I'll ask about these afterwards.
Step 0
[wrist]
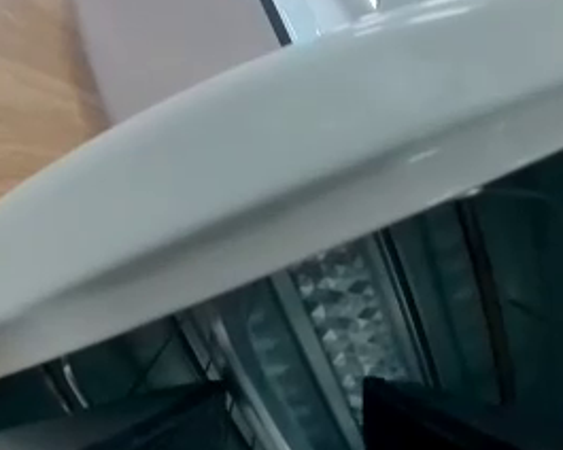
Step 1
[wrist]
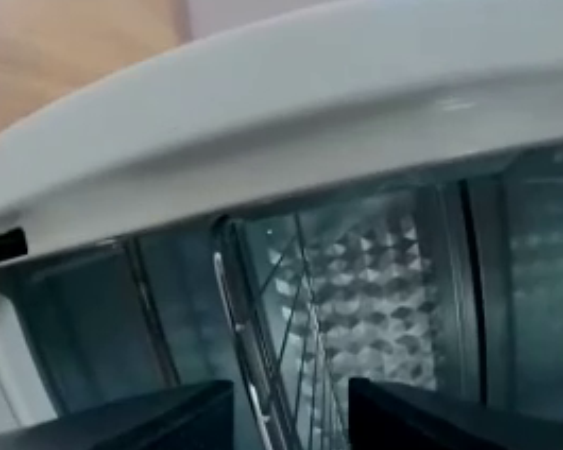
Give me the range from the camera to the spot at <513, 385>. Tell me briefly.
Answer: Looks like 8.7in.
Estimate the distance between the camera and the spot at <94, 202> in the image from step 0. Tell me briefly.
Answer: 1.5in or so.
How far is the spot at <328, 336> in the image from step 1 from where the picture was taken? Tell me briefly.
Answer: 12.0in.
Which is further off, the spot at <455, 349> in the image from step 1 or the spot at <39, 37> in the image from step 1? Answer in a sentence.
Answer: The spot at <455, 349> in the image from step 1 is further.
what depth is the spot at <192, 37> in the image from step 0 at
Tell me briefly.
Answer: About 13.7in.
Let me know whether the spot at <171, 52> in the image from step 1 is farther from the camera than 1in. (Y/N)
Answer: Y.
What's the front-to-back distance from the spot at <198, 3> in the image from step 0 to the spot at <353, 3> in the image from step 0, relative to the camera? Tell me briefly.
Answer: About 136.3in further away.
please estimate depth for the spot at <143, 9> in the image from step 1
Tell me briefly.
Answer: Somewhere near 9.8in.
